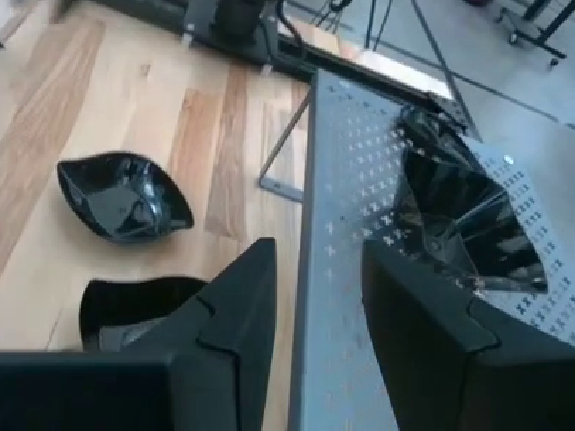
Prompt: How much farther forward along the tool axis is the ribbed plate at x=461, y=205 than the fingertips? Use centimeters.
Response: Approximately 18.8 centimeters

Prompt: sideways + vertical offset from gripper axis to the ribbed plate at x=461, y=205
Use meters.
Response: Right 0.115 meters and down 0.071 meters

